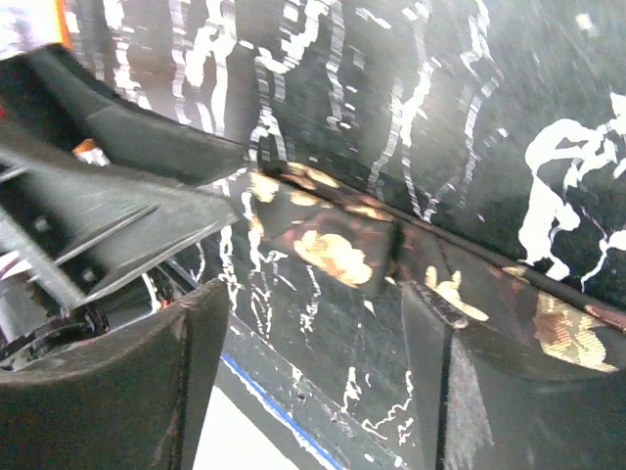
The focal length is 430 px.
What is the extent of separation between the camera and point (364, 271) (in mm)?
185

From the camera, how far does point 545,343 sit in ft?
0.467

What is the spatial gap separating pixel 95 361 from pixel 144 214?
0.123 m

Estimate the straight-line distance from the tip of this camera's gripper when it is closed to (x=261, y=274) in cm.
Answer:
15.2

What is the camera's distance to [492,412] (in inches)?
2.61

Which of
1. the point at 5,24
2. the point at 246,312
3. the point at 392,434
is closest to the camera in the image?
the point at 392,434

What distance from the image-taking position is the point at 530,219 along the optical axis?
0.147 meters

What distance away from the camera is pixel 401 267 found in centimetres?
18.6

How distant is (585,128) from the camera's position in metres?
0.125

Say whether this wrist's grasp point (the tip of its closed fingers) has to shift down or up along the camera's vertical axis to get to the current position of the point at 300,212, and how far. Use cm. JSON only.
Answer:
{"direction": "up", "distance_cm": 3.0}

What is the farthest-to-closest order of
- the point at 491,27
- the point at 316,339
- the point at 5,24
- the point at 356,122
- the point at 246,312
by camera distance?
1. the point at 5,24
2. the point at 246,312
3. the point at 316,339
4. the point at 356,122
5. the point at 491,27

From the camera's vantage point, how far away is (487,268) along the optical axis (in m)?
0.156

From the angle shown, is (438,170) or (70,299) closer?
(438,170)

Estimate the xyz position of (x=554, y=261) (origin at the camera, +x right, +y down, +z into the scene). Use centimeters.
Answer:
(8.6, 1.0, 14.6)

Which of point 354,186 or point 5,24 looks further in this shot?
point 5,24

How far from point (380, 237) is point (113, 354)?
0.388 ft

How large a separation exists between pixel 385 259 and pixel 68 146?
17.8 cm

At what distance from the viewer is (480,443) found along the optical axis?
0.072m

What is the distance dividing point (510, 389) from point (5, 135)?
19.5 centimetres

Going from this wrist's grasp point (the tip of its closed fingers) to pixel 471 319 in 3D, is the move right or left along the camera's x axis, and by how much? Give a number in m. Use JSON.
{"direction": "right", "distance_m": 0.039}

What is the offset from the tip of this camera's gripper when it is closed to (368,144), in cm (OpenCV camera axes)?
(2.5, -5.9, 3.9)

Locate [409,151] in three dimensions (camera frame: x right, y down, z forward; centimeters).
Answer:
(4.0, -3.5, 17.5)

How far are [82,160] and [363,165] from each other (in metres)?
0.121

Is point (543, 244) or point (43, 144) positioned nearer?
point (543, 244)

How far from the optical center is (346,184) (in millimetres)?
207

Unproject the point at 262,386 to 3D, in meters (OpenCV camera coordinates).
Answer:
(-0.042, 0.129, 0.362)

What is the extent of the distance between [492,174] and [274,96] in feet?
0.401
